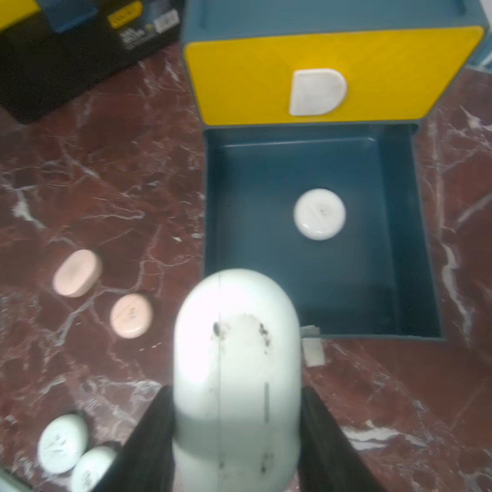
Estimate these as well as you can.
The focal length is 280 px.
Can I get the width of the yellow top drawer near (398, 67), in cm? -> 6.5 cm
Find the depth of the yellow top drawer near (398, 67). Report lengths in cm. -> 18.8 cm
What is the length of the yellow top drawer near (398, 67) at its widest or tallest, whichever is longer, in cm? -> 18.4 cm
